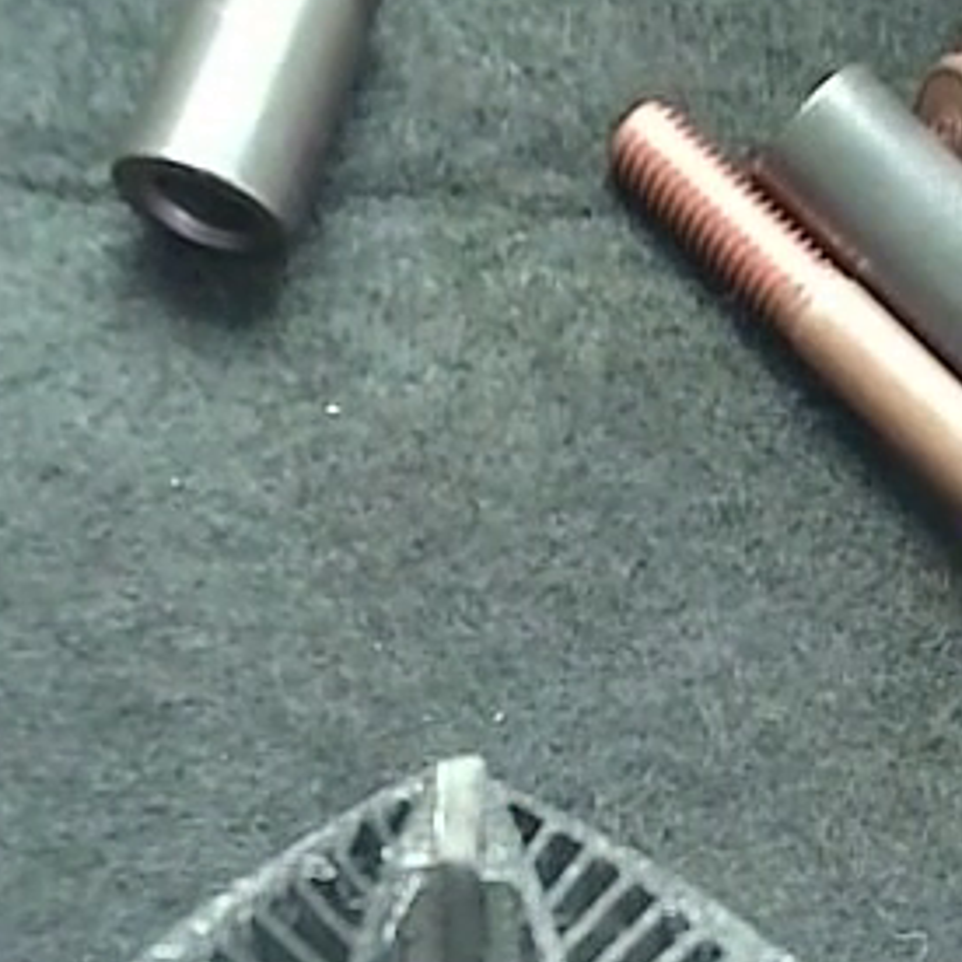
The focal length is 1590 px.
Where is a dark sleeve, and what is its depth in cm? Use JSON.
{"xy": [250, 57], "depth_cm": 14.9}
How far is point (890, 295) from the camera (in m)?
0.17
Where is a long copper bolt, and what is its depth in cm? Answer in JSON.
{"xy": [883, 372], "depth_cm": 16.4}
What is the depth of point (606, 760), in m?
0.16
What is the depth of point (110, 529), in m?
0.15
